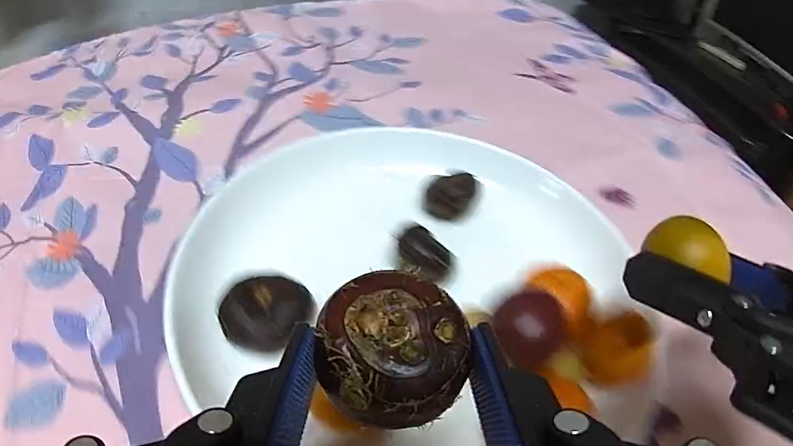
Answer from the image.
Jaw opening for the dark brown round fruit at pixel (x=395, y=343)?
~1.5 inches

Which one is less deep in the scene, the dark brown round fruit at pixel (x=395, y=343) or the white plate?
the dark brown round fruit

